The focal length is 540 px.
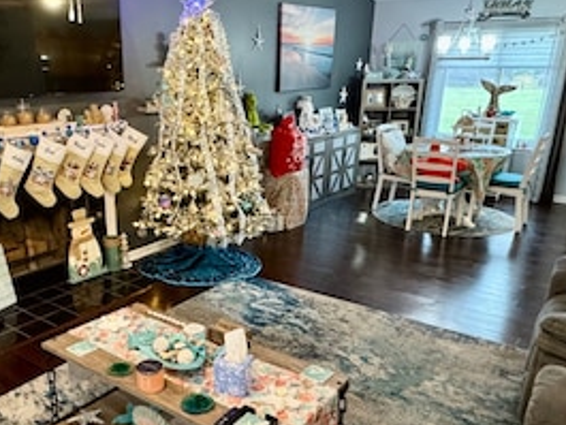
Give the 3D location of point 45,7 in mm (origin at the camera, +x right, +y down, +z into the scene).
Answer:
(-1532, -1292, 3339)

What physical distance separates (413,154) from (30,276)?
361 centimetres

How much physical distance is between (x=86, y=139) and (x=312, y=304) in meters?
1.94

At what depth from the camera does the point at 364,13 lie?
294 inches

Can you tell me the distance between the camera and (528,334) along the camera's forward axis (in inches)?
136

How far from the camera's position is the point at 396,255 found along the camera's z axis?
473cm

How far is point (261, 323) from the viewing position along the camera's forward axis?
336cm

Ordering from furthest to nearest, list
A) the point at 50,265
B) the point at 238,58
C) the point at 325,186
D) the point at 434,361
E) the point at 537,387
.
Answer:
the point at 325,186, the point at 238,58, the point at 50,265, the point at 434,361, the point at 537,387

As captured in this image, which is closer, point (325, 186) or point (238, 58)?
point (238, 58)

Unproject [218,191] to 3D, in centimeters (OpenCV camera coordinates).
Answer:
(-52, -14, 405)

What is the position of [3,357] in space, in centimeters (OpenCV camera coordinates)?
(-159, 82, 276)

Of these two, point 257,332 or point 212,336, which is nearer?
point 212,336

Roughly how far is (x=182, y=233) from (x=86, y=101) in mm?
1213

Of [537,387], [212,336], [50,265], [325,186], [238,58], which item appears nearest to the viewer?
[537,387]

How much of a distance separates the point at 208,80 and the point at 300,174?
66.7 inches

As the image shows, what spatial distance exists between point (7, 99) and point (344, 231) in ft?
10.6

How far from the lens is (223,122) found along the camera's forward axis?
158 inches

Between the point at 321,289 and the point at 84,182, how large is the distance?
1887 mm

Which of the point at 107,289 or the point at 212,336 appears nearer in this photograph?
the point at 212,336

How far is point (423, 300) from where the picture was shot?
3871 mm

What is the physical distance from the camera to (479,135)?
633 centimetres

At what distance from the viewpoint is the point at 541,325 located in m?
2.30

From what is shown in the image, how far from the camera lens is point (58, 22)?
11.3 feet
